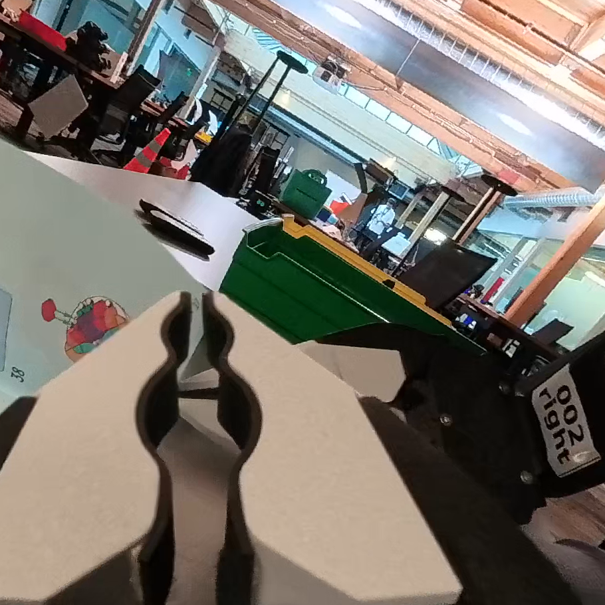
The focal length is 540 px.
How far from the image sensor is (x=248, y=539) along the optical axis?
68mm

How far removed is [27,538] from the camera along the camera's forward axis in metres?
0.062

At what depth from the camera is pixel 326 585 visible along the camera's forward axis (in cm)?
6.4

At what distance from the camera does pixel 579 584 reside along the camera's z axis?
311 millimetres

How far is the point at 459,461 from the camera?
0.737 ft

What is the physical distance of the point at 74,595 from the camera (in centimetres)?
5.7

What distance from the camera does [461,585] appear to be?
0.222 feet

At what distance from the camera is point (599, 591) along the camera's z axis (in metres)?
0.313

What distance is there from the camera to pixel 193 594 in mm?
197
